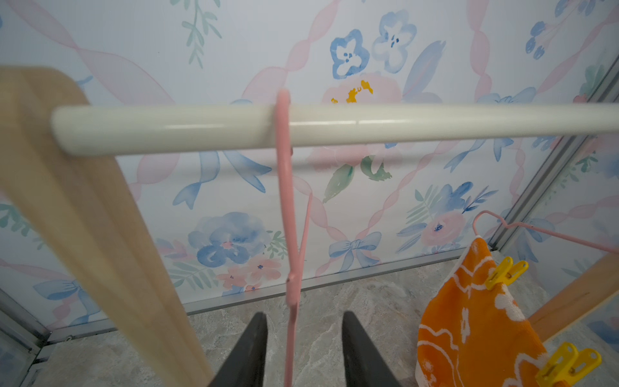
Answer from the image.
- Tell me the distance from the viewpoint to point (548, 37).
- 37.5 cm
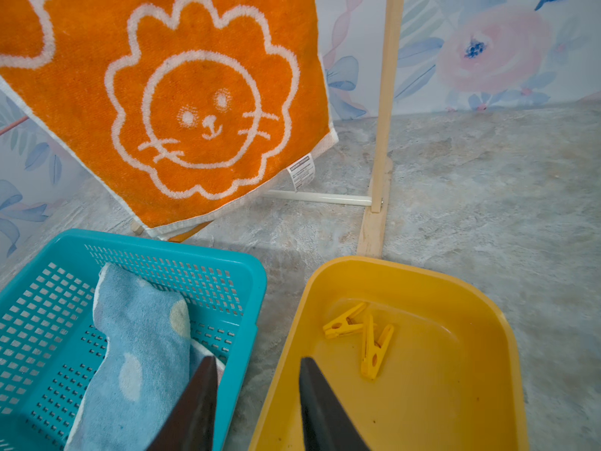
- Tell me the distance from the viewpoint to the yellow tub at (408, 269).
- 26.3 cm
